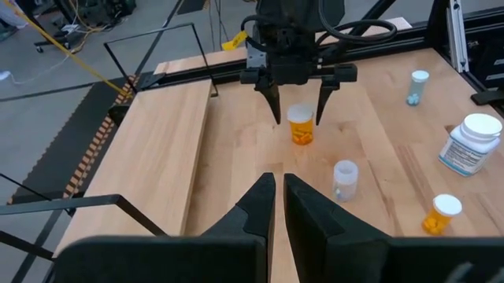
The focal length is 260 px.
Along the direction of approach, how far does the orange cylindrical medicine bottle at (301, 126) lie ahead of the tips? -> Approximately 0.32 metres.
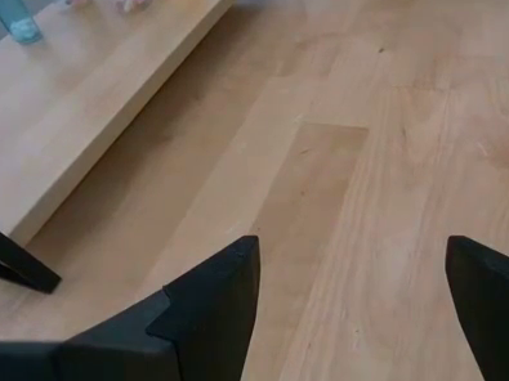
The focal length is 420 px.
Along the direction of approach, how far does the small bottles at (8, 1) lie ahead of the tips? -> Approximately 0.26 metres.
